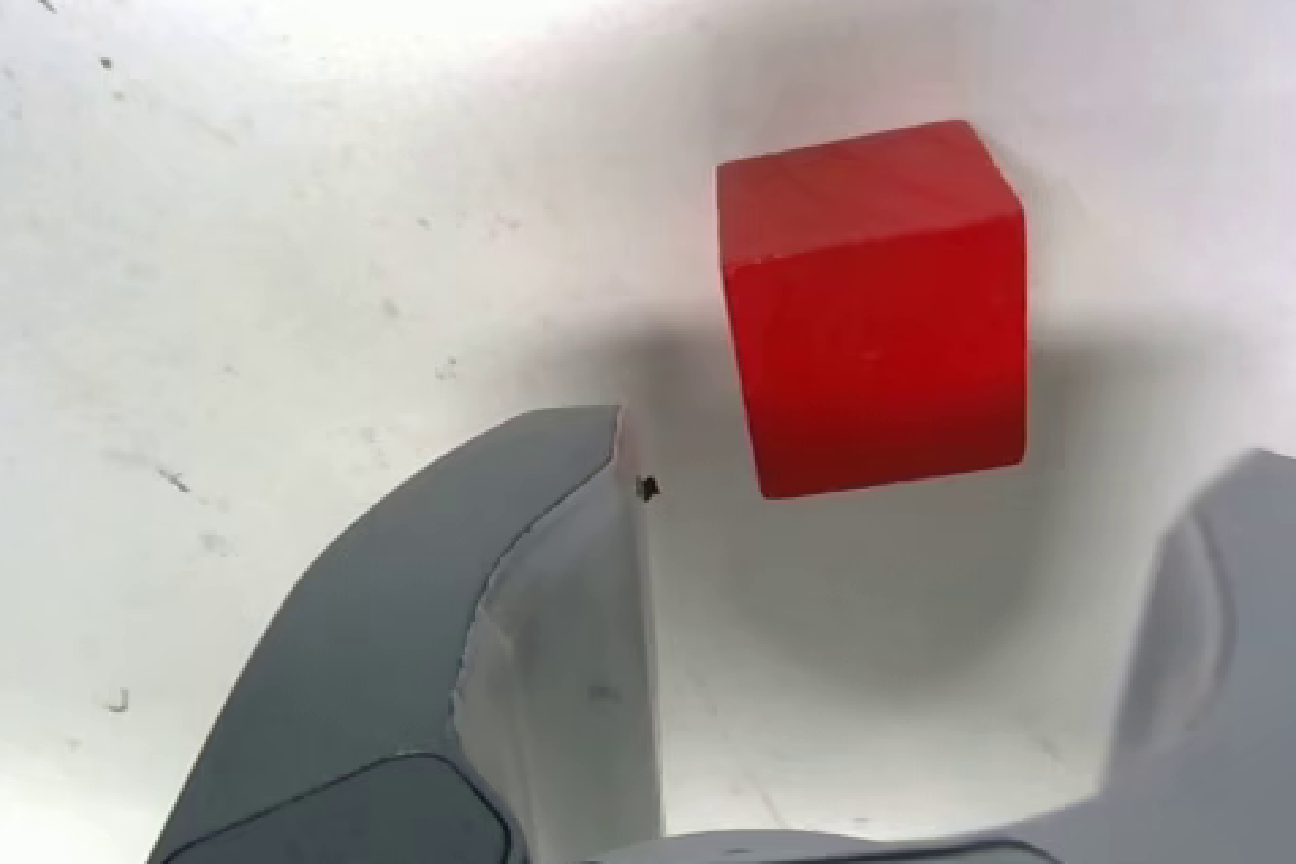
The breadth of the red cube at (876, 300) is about 3.8 cm.
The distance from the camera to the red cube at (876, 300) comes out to 14.0 cm.
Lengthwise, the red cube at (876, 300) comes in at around 5.4 cm.
